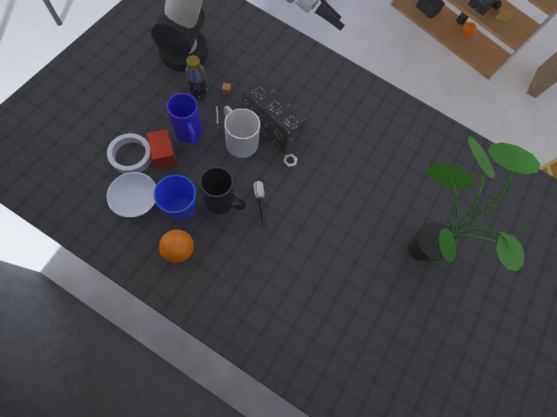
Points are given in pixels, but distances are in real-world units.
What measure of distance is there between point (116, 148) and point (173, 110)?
6.51 inches

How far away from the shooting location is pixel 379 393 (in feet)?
2.415

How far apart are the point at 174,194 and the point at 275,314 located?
35.4cm

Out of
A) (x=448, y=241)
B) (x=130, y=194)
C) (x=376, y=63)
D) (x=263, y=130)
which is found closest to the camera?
(x=448, y=241)

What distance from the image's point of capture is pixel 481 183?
639 mm

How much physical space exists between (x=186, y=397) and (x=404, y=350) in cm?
66.4

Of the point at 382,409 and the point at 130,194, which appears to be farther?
the point at 130,194

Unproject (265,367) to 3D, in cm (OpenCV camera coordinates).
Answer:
(-2.6, 32.9, 73.0)

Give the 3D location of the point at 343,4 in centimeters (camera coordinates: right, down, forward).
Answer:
(38.2, -120.1, 207.4)

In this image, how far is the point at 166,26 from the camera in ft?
2.685

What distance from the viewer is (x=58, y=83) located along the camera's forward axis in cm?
89.5

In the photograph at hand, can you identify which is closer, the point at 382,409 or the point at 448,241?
the point at 448,241

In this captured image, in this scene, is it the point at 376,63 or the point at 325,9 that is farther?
the point at 376,63

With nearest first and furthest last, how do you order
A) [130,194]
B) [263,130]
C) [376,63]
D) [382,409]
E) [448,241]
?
[448,241], [382,409], [130,194], [263,130], [376,63]

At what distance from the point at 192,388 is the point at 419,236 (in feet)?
3.020

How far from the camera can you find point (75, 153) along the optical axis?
2.752ft

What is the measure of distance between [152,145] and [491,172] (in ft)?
2.306

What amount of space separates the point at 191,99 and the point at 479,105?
1752mm

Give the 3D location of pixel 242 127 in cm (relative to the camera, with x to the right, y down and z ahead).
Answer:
(-9.1, -20.6, 89.2)

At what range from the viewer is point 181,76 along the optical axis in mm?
941

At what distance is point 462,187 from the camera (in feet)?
2.209

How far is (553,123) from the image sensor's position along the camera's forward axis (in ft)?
6.390

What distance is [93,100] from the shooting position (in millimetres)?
890
